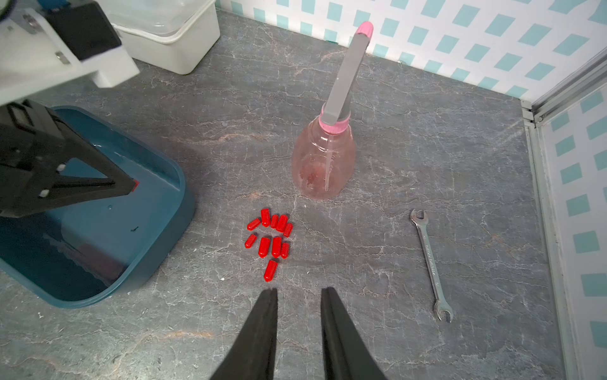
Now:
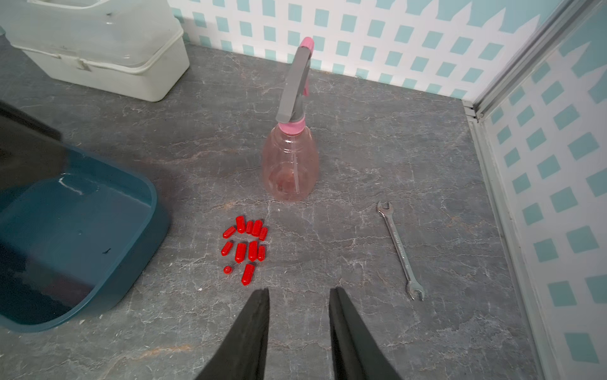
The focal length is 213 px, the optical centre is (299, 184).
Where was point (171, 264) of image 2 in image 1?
[195, 250]
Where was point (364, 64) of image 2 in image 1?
[410, 48]
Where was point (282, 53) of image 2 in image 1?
[319, 28]
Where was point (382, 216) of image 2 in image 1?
[415, 225]
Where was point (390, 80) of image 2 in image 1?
[438, 69]
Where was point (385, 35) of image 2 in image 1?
[442, 16]
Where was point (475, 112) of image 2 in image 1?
[533, 115]
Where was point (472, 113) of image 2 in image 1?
[530, 116]
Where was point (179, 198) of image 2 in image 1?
[205, 182]
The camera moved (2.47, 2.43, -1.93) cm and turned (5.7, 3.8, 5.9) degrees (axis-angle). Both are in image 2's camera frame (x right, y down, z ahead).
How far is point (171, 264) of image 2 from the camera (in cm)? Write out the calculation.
In image 1: (195, 250)
Lens distortion: small
With the camera's turn undone = (195, 250) rotated by (-5.7, -3.8, -5.9) degrees = (181, 289)
Shift in y = 289 - 264 = 25 px
Pixels from centre = 289 - 184 = 105 px
Depth = (focal length * move down - pixels from centre * move ahead) / shift = (213 * 2.43 - 105 * (-1.93)) / 25 = (517.59 - (-202.65)) / 25 = 720.24 / 25 = 28.8 cm
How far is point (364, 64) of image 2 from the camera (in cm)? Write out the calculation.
In image 1: (410, 48)
Lens distortion: small, but non-square pixels can throw off triangulation
Estimated depth ≈ 53.1 cm
